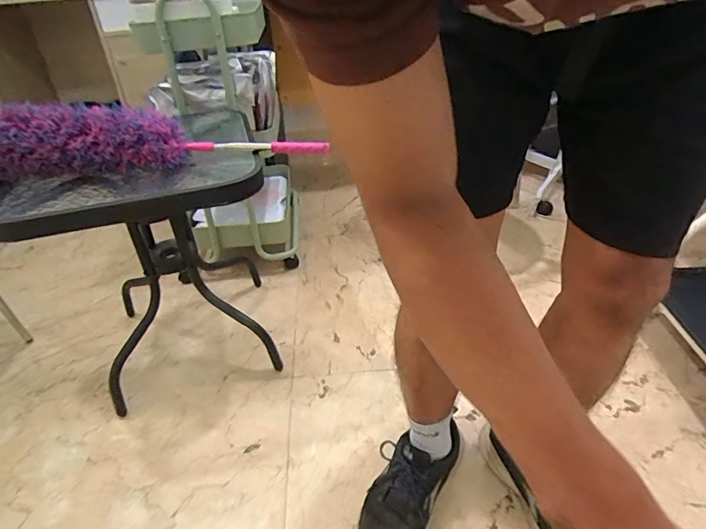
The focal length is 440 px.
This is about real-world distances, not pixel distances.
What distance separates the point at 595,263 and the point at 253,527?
668 mm

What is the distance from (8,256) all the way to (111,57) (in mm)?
773

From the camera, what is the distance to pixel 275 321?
3.785 feet

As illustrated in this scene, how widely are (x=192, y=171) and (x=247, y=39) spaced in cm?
47.6

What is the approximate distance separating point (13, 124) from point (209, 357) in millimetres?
627

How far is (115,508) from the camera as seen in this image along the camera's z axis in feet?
2.555

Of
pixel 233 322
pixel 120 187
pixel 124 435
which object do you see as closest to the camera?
pixel 120 187

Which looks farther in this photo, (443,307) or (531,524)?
(531,524)

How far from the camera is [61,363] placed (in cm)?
107.1

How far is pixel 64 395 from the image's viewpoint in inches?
39.00

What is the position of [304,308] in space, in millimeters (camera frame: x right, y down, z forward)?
(-135, 122, 1205)

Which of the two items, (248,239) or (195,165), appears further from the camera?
(248,239)

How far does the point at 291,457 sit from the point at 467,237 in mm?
693

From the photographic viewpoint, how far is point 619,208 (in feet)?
1.639

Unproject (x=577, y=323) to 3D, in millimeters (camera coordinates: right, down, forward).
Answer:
(270, 72, 545)

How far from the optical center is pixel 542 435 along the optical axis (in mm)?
259

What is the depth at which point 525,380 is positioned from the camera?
0.886 ft

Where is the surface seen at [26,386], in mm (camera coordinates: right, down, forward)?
(-769, 288, 1015)

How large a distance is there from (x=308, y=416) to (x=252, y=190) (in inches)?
18.93

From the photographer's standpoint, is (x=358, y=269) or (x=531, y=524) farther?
(x=358, y=269)

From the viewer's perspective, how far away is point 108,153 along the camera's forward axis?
0.741 metres

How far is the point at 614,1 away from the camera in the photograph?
0.263 meters

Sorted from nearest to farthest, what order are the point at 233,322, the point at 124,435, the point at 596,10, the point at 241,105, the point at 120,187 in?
the point at 596,10 < the point at 120,187 < the point at 124,435 < the point at 241,105 < the point at 233,322
